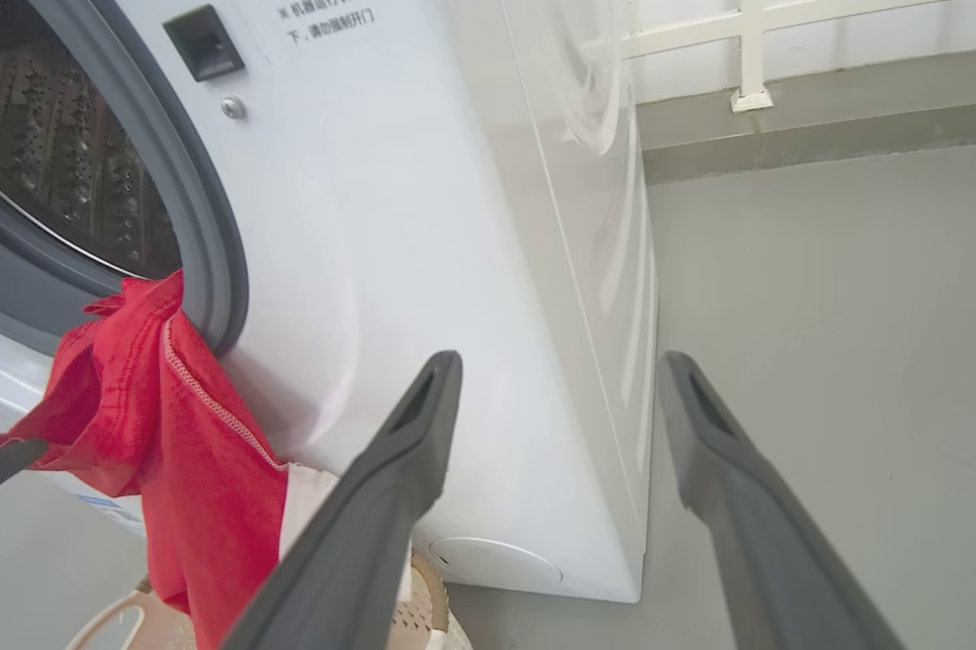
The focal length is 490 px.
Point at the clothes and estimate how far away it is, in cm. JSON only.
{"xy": [181, 449], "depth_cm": 29.4}
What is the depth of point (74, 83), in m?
0.495
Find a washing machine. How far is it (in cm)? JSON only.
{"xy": [403, 176], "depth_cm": 16.8}
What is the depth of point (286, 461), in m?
0.334
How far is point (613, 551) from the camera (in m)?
0.344
